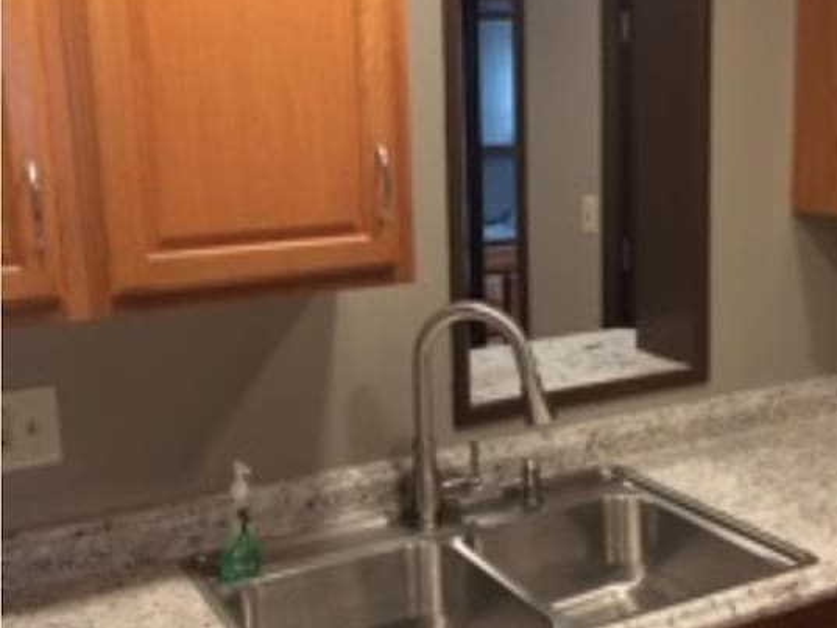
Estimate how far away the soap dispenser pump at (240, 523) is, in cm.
171.9
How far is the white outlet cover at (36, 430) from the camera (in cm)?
166.7
